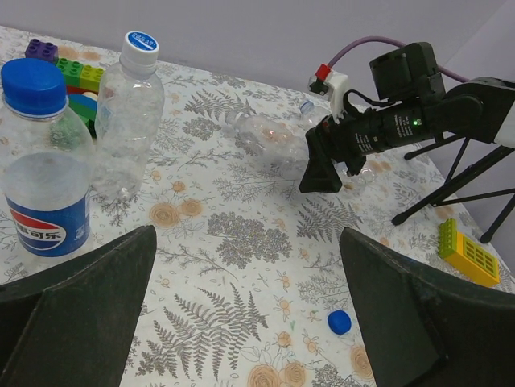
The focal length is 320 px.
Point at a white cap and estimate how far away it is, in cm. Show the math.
Position in the image: (140, 48)
Edge pixels: (136, 73), (142, 32)
Span in pixels = sqrt((142 - 136)**2 + (73 - 32)**2) = 41 px
Real span ~ 3.5 cm
Distance = focal length * real span / span in pixels = 320 * 3.5 / 41 = 27.3 cm
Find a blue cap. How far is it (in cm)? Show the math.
Position in the image: (35, 84)
Edge pixels: (33, 59), (33, 115)
Span in pixels = 115 - 59 = 56 px
Real span ~ 3.2 cm
Distance = focal length * real span / span in pixels = 320 * 3.2 / 56 = 18.3 cm
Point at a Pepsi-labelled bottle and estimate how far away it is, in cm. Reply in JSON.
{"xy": [47, 148], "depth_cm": 19.4}
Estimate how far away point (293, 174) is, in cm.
58.0
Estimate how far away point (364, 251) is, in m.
0.118
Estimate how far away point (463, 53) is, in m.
0.820
